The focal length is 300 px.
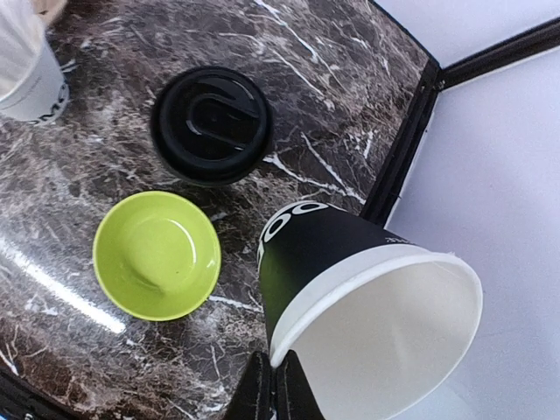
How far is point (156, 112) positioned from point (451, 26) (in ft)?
1.55

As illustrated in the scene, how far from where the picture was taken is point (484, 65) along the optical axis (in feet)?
1.21

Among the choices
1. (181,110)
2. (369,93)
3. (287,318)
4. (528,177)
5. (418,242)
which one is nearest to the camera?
(287,318)

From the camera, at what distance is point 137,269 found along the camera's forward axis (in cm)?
27.1

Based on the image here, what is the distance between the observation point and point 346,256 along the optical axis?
0.10m

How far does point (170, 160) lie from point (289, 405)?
164mm

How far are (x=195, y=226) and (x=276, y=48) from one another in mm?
234

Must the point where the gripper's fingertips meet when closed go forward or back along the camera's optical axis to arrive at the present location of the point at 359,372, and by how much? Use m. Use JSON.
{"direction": "forward", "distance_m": 0.033}

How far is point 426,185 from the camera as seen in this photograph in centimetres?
38.5

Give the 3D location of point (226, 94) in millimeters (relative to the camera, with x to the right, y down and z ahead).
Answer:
(-31, -78, 190)

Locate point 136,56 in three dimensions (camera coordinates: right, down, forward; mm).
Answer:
(-151, -172, 281)

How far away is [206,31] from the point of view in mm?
304

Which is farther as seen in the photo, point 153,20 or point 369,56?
point 369,56

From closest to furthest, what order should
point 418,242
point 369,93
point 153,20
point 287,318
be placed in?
point 287,318 → point 153,20 → point 418,242 → point 369,93

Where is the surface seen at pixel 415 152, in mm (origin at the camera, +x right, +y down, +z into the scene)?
(223, -90, 425)

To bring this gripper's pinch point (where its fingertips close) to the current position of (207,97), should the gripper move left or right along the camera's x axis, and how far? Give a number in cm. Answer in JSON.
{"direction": "left", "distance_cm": 4.3}

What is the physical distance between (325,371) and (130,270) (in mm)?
216

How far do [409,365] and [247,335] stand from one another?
0.746ft

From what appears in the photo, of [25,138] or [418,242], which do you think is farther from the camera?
[418,242]

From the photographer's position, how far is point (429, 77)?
0.42 metres

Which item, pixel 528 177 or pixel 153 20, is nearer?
pixel 528 177

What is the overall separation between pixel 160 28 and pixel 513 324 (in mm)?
464

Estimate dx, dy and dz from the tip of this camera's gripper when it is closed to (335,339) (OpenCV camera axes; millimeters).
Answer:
(31, 12, 45)

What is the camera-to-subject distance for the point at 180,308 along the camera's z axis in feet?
0.82

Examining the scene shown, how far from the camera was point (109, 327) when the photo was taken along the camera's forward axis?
270mm

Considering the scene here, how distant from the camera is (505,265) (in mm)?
218

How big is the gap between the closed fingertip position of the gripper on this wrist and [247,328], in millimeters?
237
